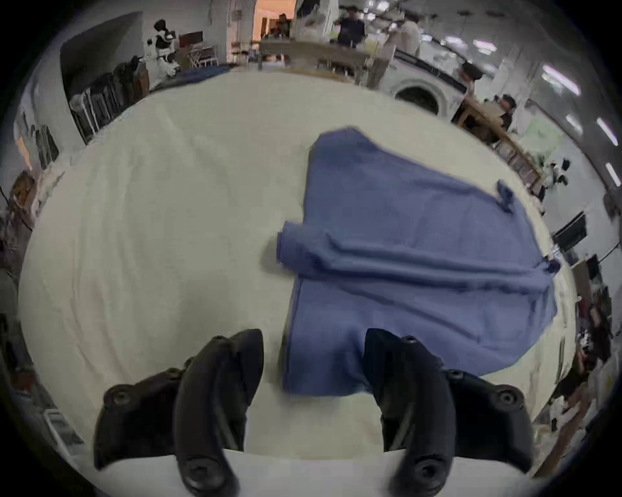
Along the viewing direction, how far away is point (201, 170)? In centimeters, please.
17.8
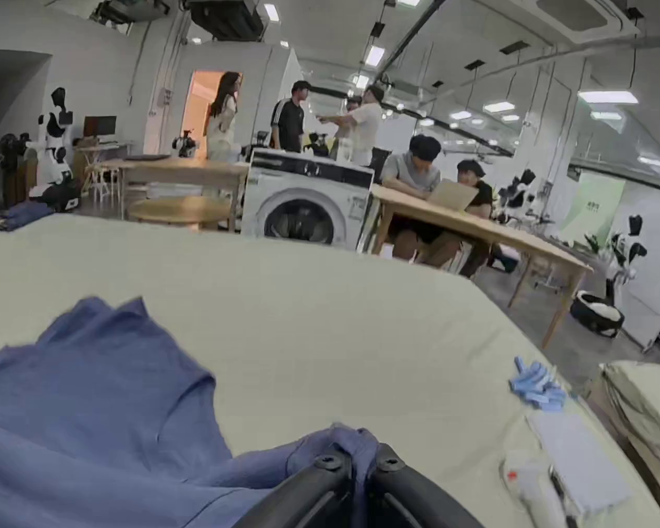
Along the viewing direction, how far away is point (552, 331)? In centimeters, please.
188.4
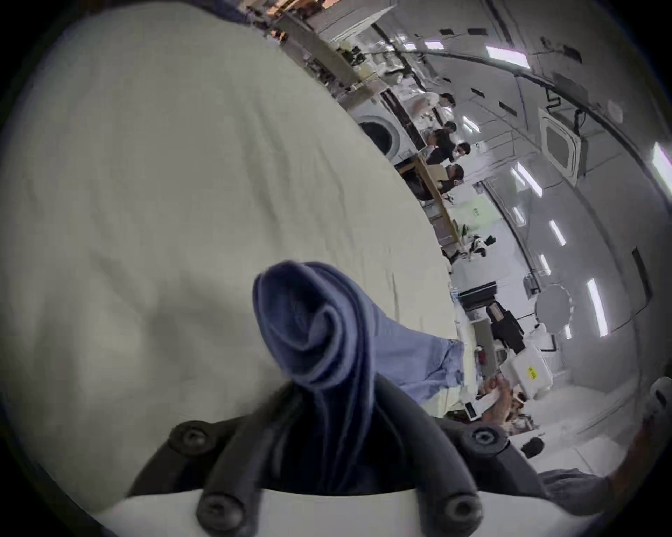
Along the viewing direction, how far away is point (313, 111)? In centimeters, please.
37.1
